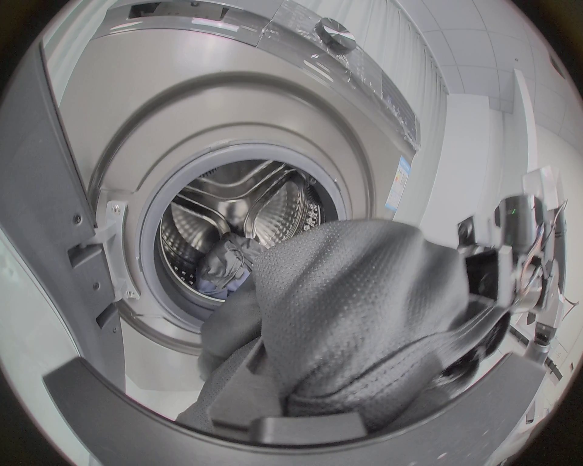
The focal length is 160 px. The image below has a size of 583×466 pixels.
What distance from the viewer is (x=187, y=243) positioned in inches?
16.96

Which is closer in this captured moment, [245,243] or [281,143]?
[281,143]

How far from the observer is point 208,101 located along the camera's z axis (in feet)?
0.382

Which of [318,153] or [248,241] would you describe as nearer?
[318,153]

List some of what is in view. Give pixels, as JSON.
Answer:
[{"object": "garment", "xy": [364, 303]}]

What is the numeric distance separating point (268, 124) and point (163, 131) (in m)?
0.110

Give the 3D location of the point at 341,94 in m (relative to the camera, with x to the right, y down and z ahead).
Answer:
(0.067, -0.180, 0.159)

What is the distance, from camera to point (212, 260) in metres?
0.363

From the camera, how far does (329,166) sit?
20.9cm

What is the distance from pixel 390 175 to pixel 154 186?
0.366 metres

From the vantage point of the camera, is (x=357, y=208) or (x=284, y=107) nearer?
(x=284, y=107)

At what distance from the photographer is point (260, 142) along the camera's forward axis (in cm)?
15.5

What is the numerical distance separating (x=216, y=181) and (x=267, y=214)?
193 mm

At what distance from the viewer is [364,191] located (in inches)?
10.15

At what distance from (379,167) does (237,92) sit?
0.246 metres

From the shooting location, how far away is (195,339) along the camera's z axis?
0.222 meters

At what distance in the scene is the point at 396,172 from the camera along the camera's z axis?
27.3cm

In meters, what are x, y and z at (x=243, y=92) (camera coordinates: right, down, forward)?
(-0.047, -0.145, 0.125)
